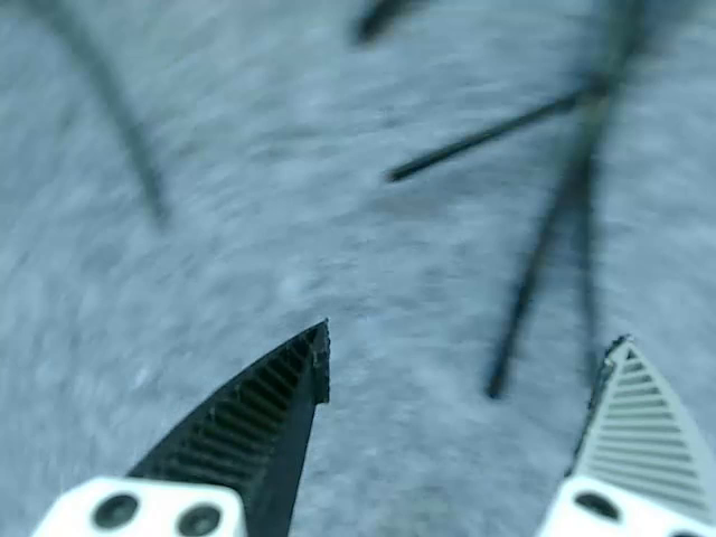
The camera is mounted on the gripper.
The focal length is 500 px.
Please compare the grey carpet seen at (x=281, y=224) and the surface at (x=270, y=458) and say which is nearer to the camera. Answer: The surface at (x=270, y=458)
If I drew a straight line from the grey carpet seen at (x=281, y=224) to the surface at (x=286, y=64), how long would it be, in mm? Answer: About 44 mm
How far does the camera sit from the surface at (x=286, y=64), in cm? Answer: About 14 cm
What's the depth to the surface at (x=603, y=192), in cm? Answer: About 13 cm
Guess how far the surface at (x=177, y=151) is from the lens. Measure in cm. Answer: About 15 cm
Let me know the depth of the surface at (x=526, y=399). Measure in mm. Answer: About 138 mm
